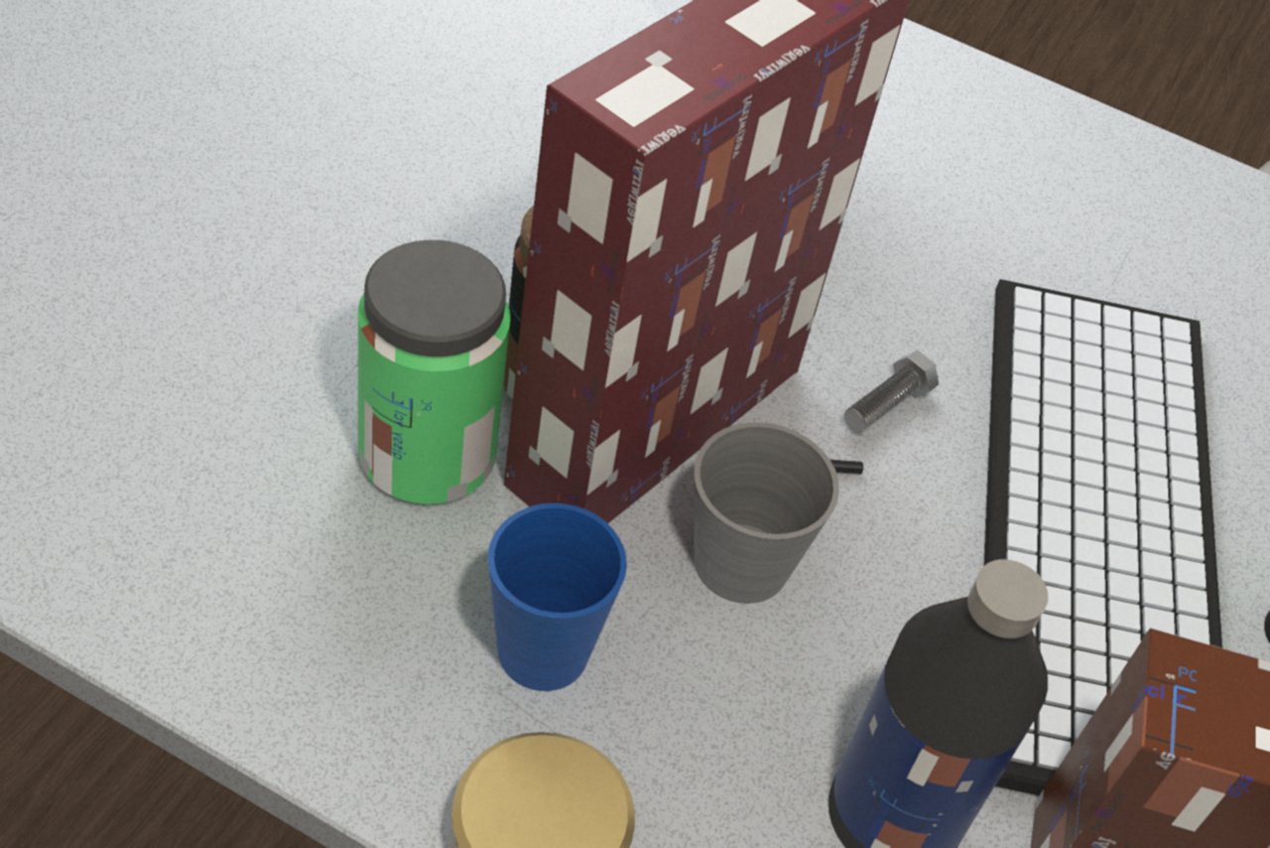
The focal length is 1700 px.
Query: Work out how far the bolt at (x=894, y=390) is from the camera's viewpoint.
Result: 99.6 cm
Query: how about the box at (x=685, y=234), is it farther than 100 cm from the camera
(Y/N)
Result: N
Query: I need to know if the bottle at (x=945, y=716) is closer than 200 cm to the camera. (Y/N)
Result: Y
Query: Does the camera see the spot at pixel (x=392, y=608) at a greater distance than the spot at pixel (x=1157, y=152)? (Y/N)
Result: N
